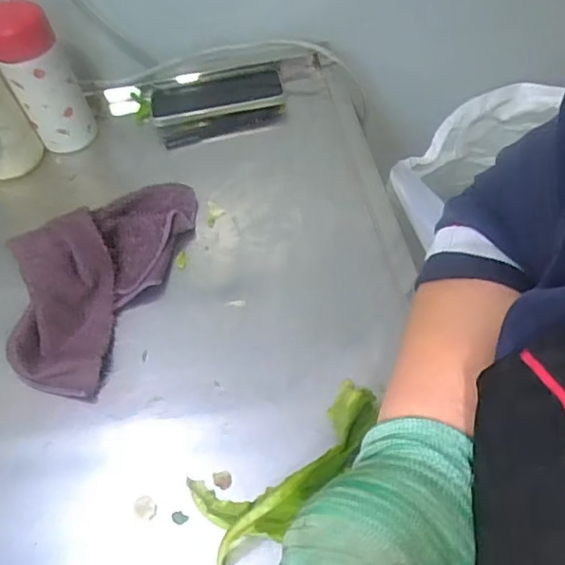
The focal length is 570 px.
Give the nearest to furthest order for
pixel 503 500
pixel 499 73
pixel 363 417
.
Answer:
pixel 503 500
pixel 363 417
pixel 499 73

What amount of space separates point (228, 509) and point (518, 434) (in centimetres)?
27.4

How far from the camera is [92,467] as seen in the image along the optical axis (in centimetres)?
47.1

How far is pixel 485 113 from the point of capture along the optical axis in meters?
0.719

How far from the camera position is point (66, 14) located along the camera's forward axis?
652 millimetres

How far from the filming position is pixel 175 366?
508 millimetres

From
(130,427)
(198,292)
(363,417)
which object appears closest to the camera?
(363,417)

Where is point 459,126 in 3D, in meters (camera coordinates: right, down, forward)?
(0.219, -0.193, 0.692)

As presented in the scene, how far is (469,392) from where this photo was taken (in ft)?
0.931

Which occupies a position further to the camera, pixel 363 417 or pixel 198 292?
pixel 198 292

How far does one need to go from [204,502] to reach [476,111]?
557 millimetres

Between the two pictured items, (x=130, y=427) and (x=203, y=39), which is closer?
(x=130, y=427)

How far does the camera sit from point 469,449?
268 millimetres

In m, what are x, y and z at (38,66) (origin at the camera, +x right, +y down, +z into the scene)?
(-0.249, -0.221, 0.583)

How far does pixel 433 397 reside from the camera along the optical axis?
289 millimetres

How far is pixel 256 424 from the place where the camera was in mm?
476

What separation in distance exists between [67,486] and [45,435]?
50 millimetres

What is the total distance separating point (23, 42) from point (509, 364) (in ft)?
1.845

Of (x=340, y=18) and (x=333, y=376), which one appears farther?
(x=340, y=18)

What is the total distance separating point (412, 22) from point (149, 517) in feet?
2.086

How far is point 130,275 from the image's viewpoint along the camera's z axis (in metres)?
0.557

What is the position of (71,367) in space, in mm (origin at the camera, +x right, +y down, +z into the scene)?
(-183, 74, 500)

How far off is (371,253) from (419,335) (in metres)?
0.250
